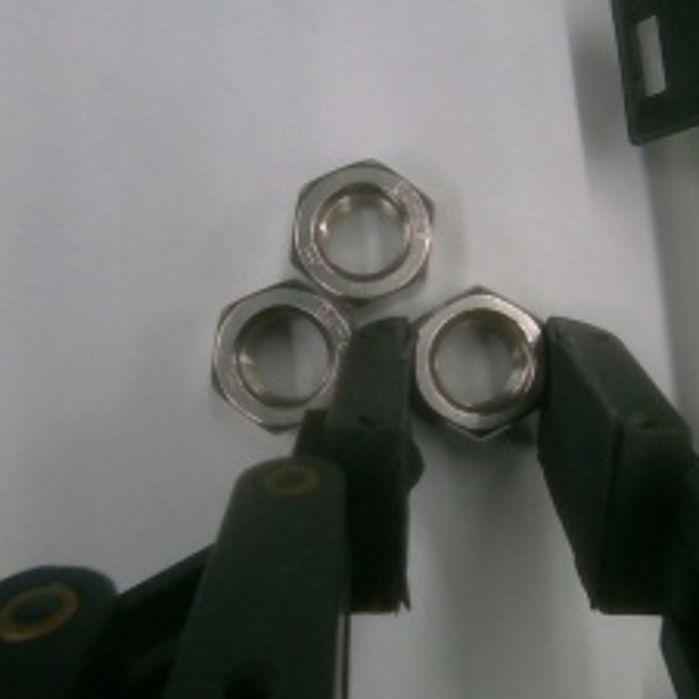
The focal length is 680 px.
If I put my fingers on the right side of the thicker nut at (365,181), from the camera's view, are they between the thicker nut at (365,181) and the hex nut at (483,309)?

Yes

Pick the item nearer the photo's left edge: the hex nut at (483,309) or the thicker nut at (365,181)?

The thicker nut

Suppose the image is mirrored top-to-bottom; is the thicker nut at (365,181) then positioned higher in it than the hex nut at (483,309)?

No

